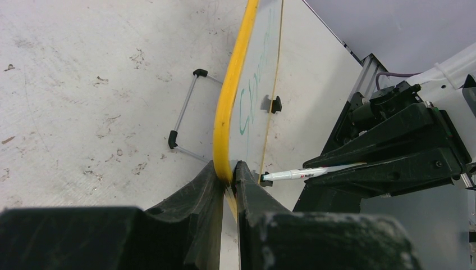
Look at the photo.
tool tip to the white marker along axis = 4.9cm.
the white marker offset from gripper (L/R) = Right by 7.1cm.
